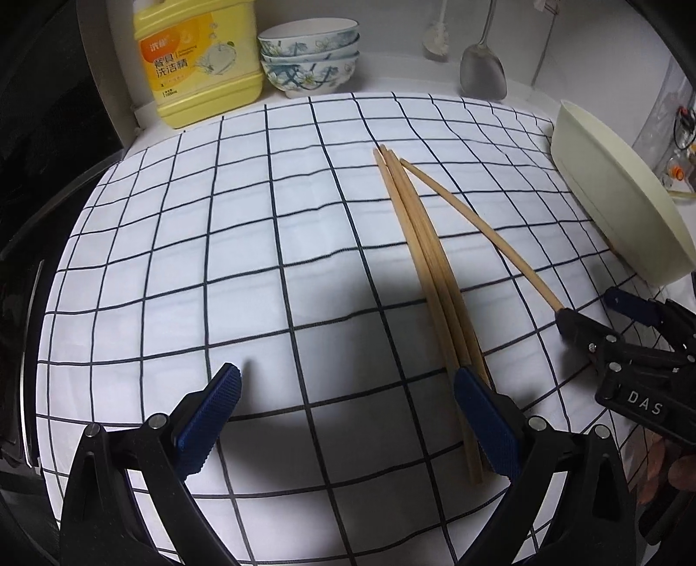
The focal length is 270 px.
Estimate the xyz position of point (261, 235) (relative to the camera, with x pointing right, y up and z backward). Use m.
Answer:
(-0.053, 0.034, -0.157)

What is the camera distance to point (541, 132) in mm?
261

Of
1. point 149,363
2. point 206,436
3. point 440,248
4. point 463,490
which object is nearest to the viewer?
point 206,436

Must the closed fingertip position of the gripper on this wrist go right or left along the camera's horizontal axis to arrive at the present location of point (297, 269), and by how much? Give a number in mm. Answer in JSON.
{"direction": "left", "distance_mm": 28}

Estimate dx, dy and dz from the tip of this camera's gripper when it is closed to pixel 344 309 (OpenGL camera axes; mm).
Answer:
(-1, 25, -5)

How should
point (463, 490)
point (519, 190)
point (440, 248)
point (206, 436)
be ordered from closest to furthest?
point (206, 436)
point (463, 490)
point (440, 248)
point (519, 190)

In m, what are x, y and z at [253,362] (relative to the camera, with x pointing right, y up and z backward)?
(-0.045, -0.034, -0.121)

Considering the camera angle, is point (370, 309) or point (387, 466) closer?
point (387, 466)

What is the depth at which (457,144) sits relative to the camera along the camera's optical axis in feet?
0.717

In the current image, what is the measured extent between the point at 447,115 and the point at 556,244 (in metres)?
0.186

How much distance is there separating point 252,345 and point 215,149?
18.8 cm

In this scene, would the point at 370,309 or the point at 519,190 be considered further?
the point at 519,190

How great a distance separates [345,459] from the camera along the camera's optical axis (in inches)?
3.96

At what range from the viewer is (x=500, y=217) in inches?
6.90

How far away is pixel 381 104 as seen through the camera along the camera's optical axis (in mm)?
232

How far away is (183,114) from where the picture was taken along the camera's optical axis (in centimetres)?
22.1

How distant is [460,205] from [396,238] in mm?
63

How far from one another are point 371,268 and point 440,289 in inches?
1.57

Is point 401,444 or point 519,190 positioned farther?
point 519,190

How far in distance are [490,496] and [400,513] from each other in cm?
4.8

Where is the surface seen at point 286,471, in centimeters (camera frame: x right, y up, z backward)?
(-2.7, -8.0, -9.7)

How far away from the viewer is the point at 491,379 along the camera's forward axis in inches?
4.74

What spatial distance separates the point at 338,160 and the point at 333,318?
5.13 inches

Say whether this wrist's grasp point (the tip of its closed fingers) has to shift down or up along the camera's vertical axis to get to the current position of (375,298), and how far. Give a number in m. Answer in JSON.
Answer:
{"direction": "up", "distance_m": 0.031}

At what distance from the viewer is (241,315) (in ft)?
0.433

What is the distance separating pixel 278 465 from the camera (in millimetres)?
98

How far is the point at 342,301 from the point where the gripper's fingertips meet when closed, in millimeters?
30
